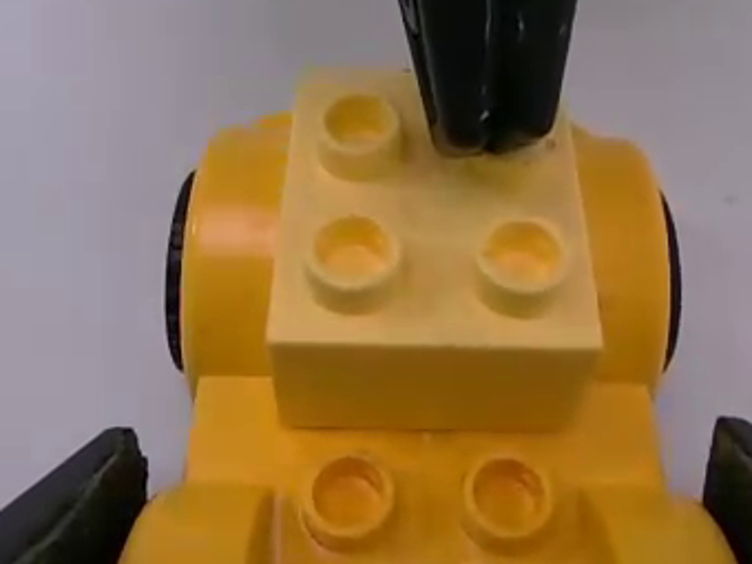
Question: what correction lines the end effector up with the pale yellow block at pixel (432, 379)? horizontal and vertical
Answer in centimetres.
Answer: 0.0 centimetres to the right; 1.4 centimetres up

